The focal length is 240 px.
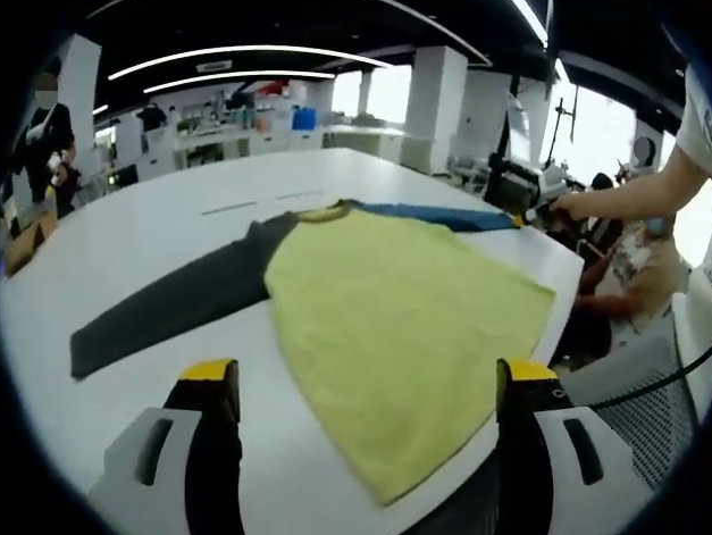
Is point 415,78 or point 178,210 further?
point 415,78

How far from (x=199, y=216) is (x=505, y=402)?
1.809 ft

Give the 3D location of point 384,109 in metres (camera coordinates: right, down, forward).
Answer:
(0.599, -3.516, 4.525)

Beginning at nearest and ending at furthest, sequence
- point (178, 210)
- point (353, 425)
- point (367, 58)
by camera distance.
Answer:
point (353, 425) → point (178, 210) → point (367, 58)

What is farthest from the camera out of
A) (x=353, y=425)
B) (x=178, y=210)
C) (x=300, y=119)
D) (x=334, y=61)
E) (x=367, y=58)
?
(x=334, y=61)

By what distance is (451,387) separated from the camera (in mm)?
182

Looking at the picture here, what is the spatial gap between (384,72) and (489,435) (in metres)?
6.122

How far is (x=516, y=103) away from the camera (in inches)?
22.52

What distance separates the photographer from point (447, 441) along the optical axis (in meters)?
0.141

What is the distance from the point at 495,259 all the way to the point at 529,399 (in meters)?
0.359

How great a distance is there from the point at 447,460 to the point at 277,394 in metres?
0.144

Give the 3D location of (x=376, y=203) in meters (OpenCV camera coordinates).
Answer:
(0.045, -0.142, 0.526)

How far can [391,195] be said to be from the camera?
57.9cm

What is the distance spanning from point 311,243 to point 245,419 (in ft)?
0.868

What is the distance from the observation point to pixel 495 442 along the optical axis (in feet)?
0.439

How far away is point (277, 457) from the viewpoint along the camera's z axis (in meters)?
0.126

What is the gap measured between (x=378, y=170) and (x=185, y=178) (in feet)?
2.337

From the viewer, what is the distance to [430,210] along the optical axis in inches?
20.05

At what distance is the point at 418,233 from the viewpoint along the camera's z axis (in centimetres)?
41.6

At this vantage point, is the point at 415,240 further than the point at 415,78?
No

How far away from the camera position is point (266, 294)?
0.864 feet

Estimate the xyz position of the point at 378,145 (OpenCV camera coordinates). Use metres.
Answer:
(0.274, -1.524, 2.750)

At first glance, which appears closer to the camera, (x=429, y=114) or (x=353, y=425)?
(x=353, y=425)
